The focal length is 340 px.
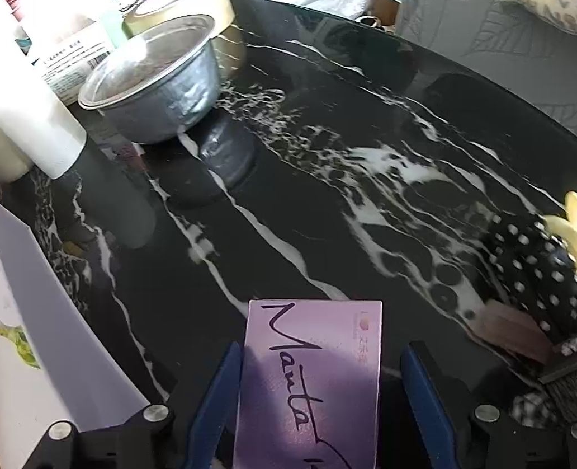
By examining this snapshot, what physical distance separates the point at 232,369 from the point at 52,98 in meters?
0.24

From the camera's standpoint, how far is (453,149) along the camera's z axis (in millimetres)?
160

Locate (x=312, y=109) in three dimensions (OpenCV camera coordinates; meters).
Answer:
(0.013, -0.075, 0.195)

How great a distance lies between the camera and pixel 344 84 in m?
0.20

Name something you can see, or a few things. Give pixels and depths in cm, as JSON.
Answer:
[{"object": "foil bowl", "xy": [151, 96], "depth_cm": 16.7}, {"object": "pink-purple card box", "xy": [313, 414], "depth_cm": 10.2}, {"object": "pink tube", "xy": [514, 331], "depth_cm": 11.1}, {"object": "tape roll", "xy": [185, 4], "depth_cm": 24.1}, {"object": "polka-dot hair accessory", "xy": [543, 275], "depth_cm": 9.3}, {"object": "black marble table", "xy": [319, 169], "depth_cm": 17.1}]

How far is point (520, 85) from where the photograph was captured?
0.27m

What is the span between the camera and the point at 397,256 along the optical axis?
0.459ft

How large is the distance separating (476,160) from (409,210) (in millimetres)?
49

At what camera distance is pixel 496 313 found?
0.384 feet

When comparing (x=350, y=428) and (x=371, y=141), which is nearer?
(x=350, y=428)

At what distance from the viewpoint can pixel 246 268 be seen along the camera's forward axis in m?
0.15

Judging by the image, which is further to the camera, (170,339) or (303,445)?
(170,339)

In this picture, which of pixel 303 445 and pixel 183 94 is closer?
pixel 303 445

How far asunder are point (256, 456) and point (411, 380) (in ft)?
0.19

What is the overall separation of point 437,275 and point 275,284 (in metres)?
0.07

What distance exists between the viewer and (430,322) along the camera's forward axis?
123 mm

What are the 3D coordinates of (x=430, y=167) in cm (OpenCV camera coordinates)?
(6.9, -3.4, 15.8)

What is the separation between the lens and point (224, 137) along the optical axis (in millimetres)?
199
